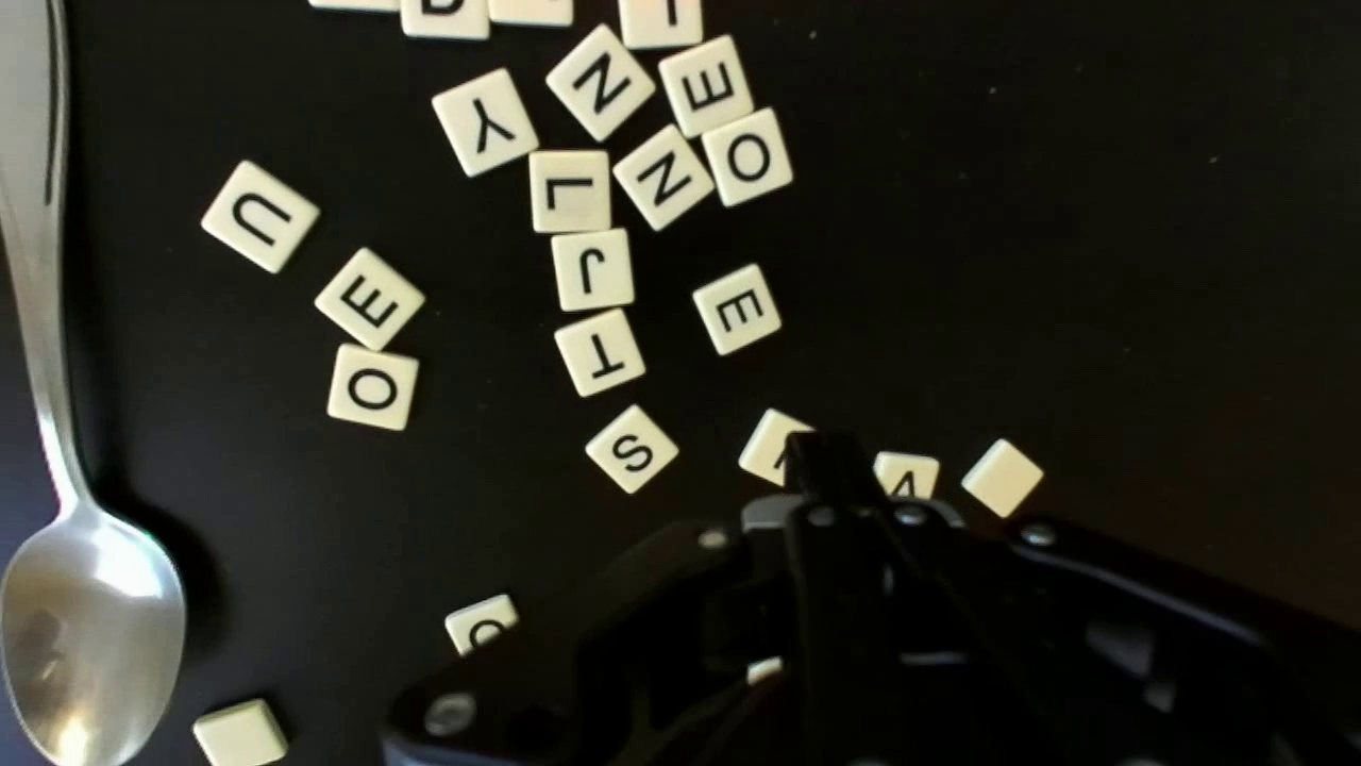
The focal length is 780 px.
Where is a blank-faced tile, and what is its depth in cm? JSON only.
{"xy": [1004, 477], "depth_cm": 23.6}
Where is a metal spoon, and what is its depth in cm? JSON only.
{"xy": [90, 628], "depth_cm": 19.5}
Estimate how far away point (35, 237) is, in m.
0.174
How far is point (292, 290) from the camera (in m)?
0.186
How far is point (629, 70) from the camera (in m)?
0.183
